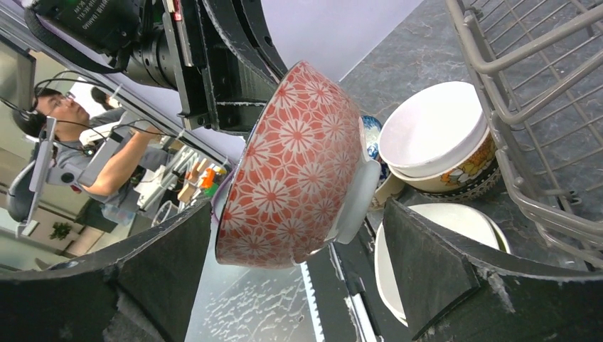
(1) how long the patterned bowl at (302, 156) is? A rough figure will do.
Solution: 9 centimetres.
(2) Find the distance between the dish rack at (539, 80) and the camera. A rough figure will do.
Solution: 37 centimetres.
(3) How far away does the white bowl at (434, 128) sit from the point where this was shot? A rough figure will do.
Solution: 30 centimetres.
